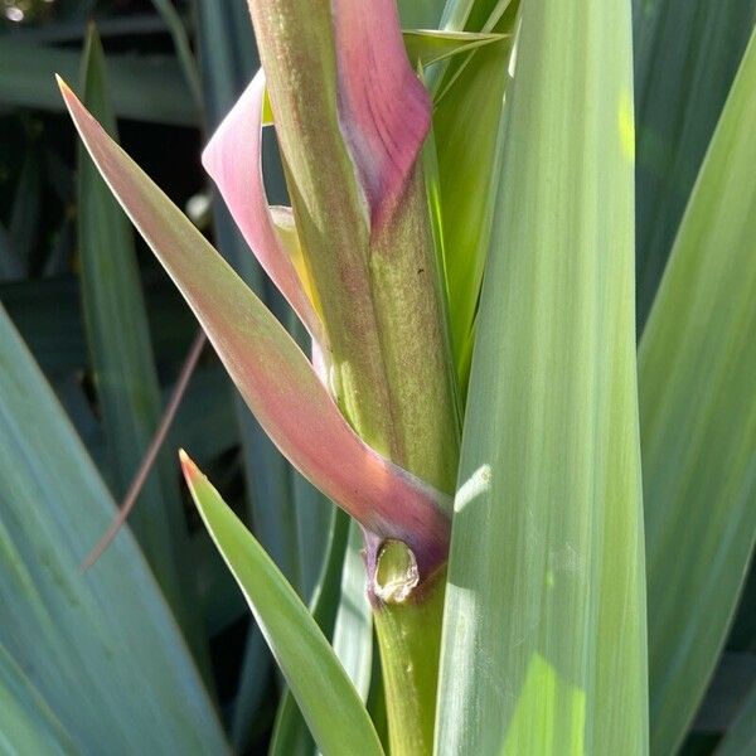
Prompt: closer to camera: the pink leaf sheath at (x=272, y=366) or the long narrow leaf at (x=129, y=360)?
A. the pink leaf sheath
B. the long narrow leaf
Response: A

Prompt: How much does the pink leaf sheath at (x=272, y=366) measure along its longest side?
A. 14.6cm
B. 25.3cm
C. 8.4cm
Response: A

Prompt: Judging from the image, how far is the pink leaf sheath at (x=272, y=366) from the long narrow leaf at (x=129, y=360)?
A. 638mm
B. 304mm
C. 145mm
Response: B

